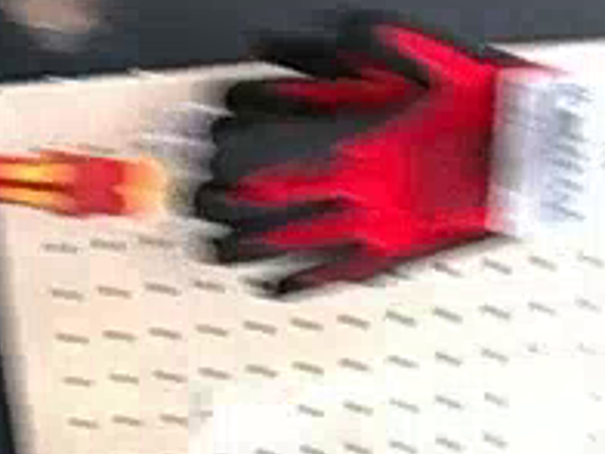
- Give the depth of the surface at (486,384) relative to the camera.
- Maybe 44.0 cm.
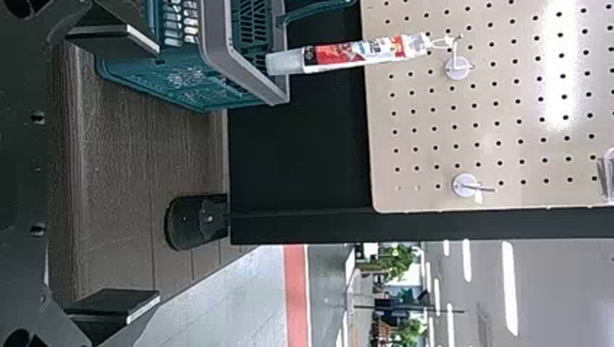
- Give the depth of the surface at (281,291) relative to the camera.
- Maybe 263.8 cm.
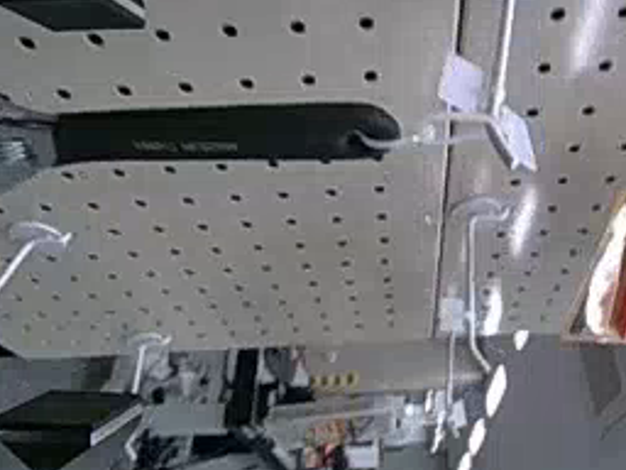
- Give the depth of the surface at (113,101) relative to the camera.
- Maybe 27.2 cm.
